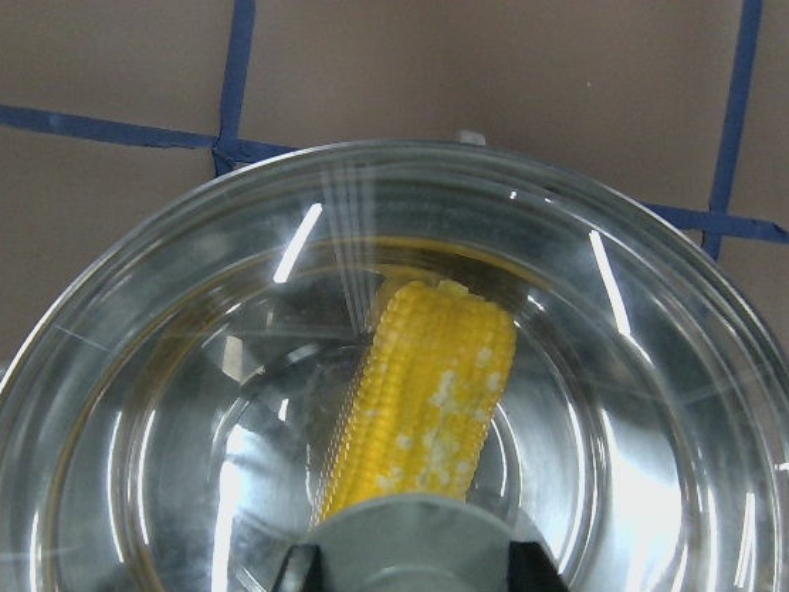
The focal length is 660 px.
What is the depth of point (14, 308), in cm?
30.9
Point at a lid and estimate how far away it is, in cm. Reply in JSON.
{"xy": [153, 440], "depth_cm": 24.8}
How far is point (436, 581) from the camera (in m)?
0.135
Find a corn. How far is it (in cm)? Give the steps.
Pixel: (434, 375)
Opposite edges: (355, 389), (486, 436)
Size in pixels = √((486 - 355)² + (436 - 389)²) = 139 px
Physical size ≈ 5.1 cm
Depth = focal length × physical size / size in pixels = 660 × 5.1 / 139 = 24.2 cm
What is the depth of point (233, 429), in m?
0.277
